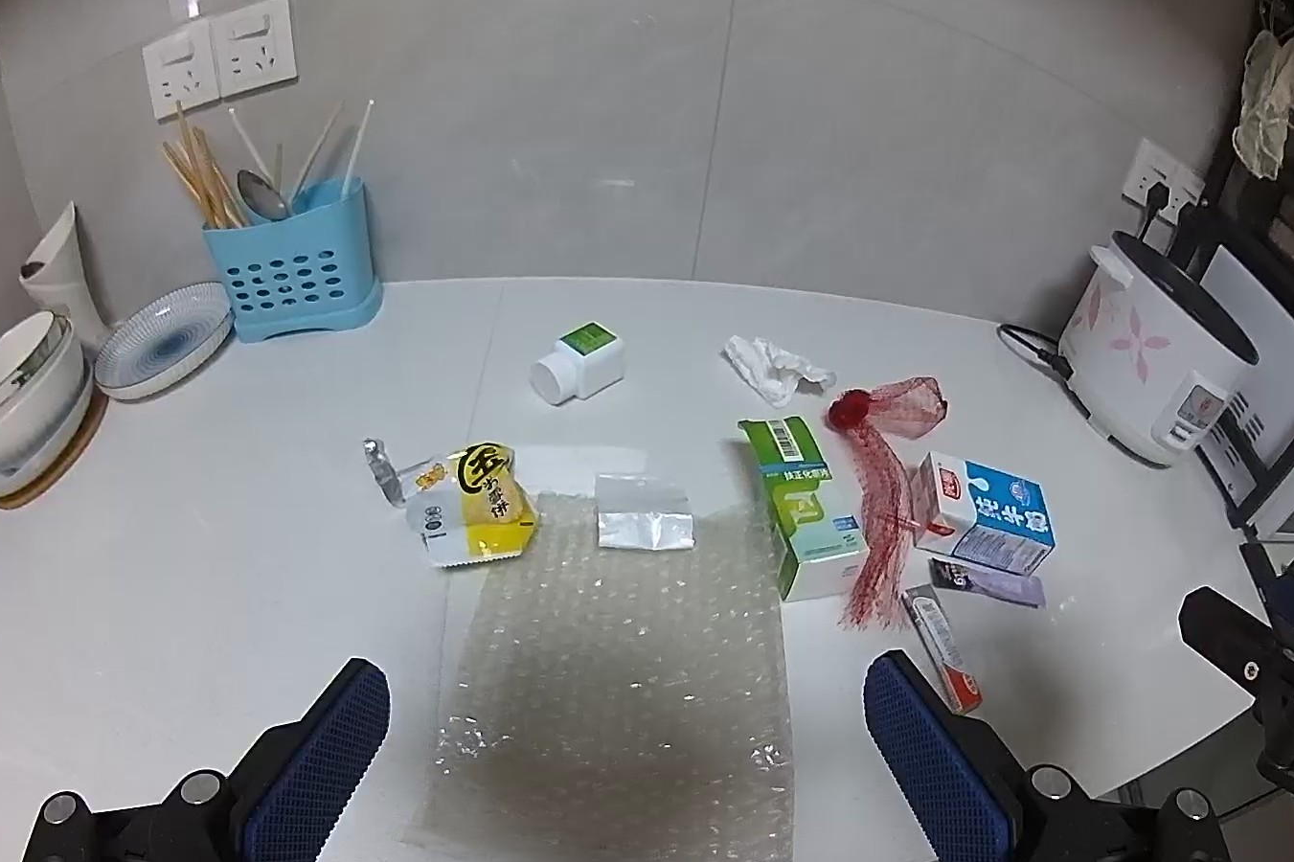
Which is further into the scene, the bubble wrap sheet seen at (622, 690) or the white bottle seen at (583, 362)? That's the white bottle.
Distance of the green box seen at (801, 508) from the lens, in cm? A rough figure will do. Depth: 35 cm.
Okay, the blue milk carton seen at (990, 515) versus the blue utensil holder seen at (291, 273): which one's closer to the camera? The closer one is the blue milk carton.
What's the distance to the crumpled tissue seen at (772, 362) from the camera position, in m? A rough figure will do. Its depth is about 0.49 m.
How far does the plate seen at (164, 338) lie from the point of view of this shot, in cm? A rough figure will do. Depth: 49 cm.
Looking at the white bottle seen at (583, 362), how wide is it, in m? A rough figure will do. The white bottle seen at (583, 362): about 0.05 m.
